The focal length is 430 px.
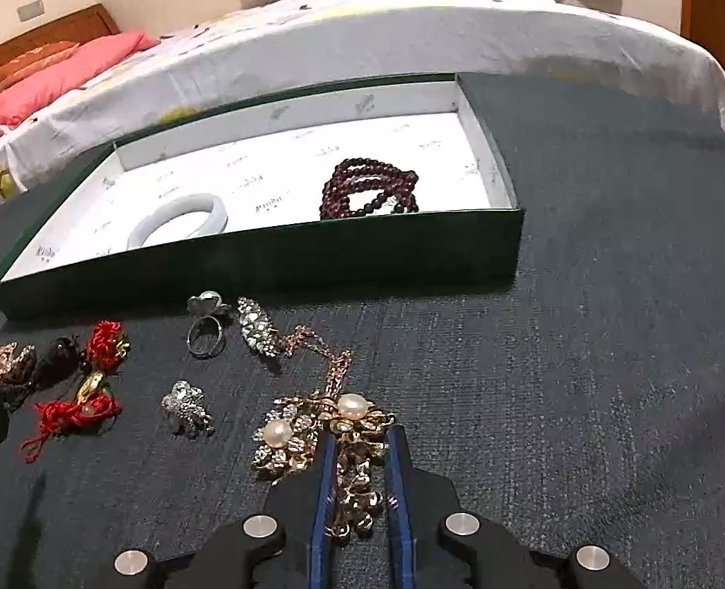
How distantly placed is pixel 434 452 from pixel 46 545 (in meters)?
0.158

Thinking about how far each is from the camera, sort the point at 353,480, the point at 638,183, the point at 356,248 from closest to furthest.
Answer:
1. the point at 353,480
2. the point at 356,248
3. the point at 638,183

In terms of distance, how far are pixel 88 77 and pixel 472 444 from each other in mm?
1599

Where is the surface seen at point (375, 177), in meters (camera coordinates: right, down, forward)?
(0.008, -0.069, 0.242)

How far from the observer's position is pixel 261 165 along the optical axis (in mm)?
297

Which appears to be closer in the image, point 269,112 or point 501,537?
point 501,537

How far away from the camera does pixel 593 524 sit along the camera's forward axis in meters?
0.097

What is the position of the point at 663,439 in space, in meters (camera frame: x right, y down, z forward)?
(0.102, 0.046, 0.111)

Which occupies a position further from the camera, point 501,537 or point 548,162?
point 548,162

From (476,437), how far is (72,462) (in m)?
0.164

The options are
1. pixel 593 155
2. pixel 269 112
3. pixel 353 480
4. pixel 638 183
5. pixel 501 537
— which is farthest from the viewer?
pixel 269 112

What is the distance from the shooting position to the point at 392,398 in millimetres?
143

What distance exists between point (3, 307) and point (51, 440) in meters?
0.136

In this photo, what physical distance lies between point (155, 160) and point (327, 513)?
1.249 feet

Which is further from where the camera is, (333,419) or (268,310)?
(268,310)

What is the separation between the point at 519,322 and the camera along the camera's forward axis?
0.158 m

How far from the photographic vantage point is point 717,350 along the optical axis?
0.424 feet

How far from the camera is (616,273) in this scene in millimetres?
170

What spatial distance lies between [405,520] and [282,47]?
600 millimetres

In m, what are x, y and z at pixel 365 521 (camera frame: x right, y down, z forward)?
(0.001, 0.065, 0.109)

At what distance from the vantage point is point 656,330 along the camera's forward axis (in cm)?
14.3

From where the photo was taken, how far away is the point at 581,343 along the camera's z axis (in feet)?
0.479

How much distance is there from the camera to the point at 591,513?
0.327 ft
